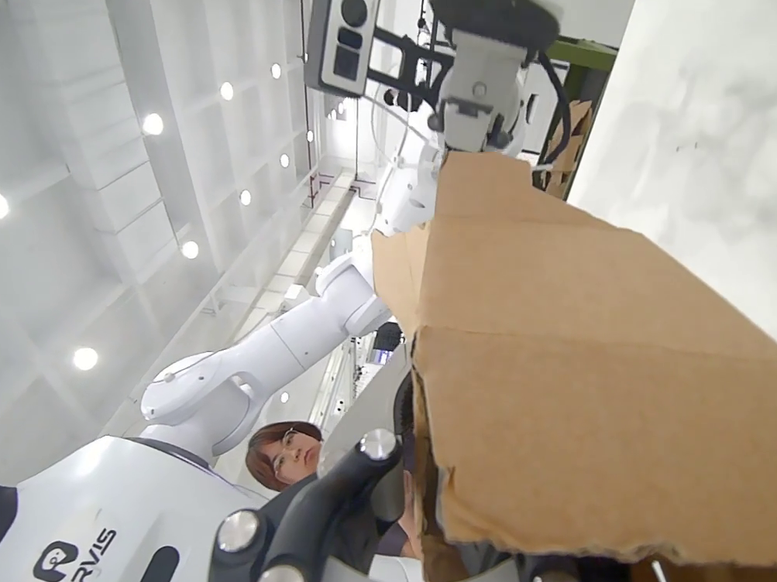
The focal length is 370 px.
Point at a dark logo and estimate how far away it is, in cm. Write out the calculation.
Position in the image: (60, 552)
Opposite edges: (43, 580), (66, 543)
Span in the image = sqrt((66 - 43)**2 + (580 - 543)**2) = 44 px
True span ~ 3.1 cm
Depth = focal length * true span / span in the image = 370 * 3.1 / 44 = 26.1 cm
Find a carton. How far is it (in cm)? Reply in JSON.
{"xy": [596, 402], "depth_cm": 6.5}
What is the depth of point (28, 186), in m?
3.317
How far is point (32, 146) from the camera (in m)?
3.318
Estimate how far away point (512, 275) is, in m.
0.095
